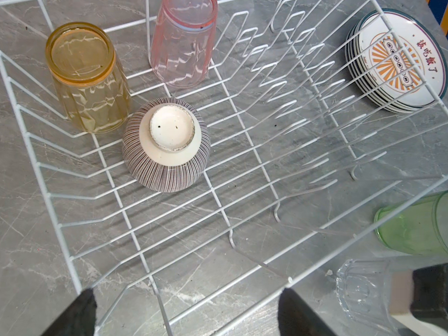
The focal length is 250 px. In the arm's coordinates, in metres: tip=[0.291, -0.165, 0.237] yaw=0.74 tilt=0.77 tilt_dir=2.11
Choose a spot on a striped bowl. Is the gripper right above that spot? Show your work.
Striped bowl: at (167, 146)
Spot straight below the gripper: (151, 262)
Offset right in the image ≈ 0.008 m
Offset up in the image ≈ 0.113 m
Image right, in the arm's axes = (cos(yaw), sin(yaw)) = (cos(0.74), sin(0.74)) = (0.738, 0.674)
Image up, in the arm's axes = (-sin(yaw), cos(yaw)) = (-0.674, 0.738)
Move = offset right × image right + offset up × image up = 0.008 × (0.738, 0.674) + 0.113 × (-0.674, 0.738) = (-0.070, 0.089) m
Goal = tip + move = (0.291, -0.165) + (-0.070, 0.089) = (0.221, -0.076) m
Distance to move = √((-0.070)² + 0.089²) = 0.113 m
Lined up (within 0.02 m)? 0.113 ≥ 0.02, so no
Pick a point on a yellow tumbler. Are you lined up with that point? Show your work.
Yellow tumbler: at (88, 78)
Spot straight below the gripper: (151, 262)
Offset right in the image ≈ -0.069 m
Offset up in the image ≈ 0.158 m
Image right, in the arm's axes = (cos(yaw), sin(yaw)) = (cos(0.74), sin(0.74)) = (0.738, 0.674)
Image up, in the arm's axes = (-sin(yaw), cos(yaw)) = (-0.674, 0.738)
Move = offset right × image right + offset up × image up = -0.069 × (0.738, 0.674) + 0.158 × (-0.674, 0.738) = (-0.157, 0.070) m
Goal = tip + move = (0.291, -0.165) + (-0.157, 0.070) = (0.134, -0.095) m
Distance to move = √((-0.157)² + 0.070²) = 0.172 m
Lined up (within 0.02 m)? 0.172 ≥ 0.02, so no
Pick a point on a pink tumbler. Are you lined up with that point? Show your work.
Pink tumbler: at (184, 32)
Spot straight below the gripper: (151, 262)
Offset right in the image ≈ 0.022 m
Offset up in the image ≈ 0.223 m
Image right, in the arm's axes = (cos(yaw), sin(yaw)) = (cos(0.74), sin(0.74)) = (0.738, 0.674)
Image up, in the arm's axes = (-sin(yaw), cos(yaw)) = (-0.674, 0.738)
Move = offset right × image right + offset up × image up = 0.022 × (0.738, 0.674) + 0.223 × (-0.674, 0.738) = (-0.134, 0.179) m
Goal = tip + move = (0.291, -0.165) + (-0.134, 0.179) = (0.157, 0.014) m
Distance to move = √((-0.134)² + 0.179²) = 0.224 m
Lined up (within 0.02 m)? 0.224 ≥ 0.02, so no
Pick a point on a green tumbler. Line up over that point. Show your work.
Green tumbler: at (438, 227)
Spot straight below the gripper: (151, 262)
Offset right in the image ≈ 0.328 m
Offset up in the image ≈ 0.033 m
Image right, in the arm's axes = (cos(yaw), sin(yaw)) = (cos(0.74), sin(0.74)) = (0.738, 0.674)
Image up, in the arm's axes = (-sin(yaw), cos(yaw)) = (-0.674, 0.738)
Move = offset right × image right + offset up × image up = 0.328 × (0.738, 0.674) + 0.033 × (-0.674, 0.738) = (0.220, 0.245) m
Goal = tip + move = (0.291, -0.165) + (0.220, 0.245) = (0.511, 0.080) m
Distance to move = √(0.220² + 0.245²) = 0.329 m
Lined up already (within 0.02 m)? 0.329 ≥ 0.02, so no
